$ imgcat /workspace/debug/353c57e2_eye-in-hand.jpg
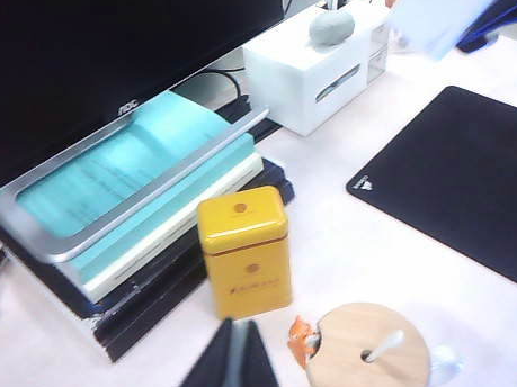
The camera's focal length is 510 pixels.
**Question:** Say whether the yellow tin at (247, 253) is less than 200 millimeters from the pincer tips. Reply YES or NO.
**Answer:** NO

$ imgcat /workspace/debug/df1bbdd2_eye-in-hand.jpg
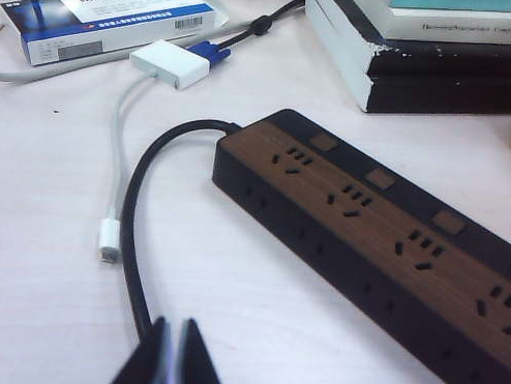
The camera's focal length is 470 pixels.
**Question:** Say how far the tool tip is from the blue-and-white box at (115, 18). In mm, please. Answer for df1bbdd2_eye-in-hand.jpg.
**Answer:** 398

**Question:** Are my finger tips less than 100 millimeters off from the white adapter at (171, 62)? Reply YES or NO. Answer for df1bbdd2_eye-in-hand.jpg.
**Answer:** NO

